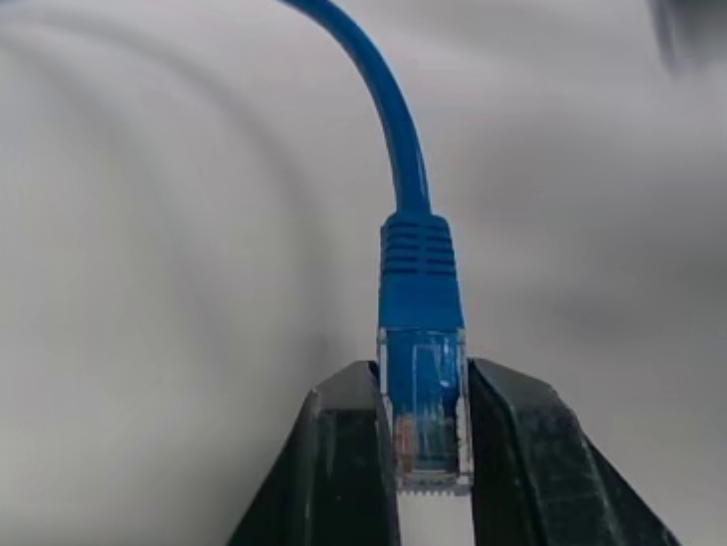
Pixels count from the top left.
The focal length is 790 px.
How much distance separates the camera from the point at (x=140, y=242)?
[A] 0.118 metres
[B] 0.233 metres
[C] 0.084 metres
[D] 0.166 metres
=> D
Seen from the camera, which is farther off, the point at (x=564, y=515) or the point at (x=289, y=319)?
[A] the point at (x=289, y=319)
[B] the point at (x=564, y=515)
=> A
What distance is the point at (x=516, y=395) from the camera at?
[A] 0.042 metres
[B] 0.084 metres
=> B
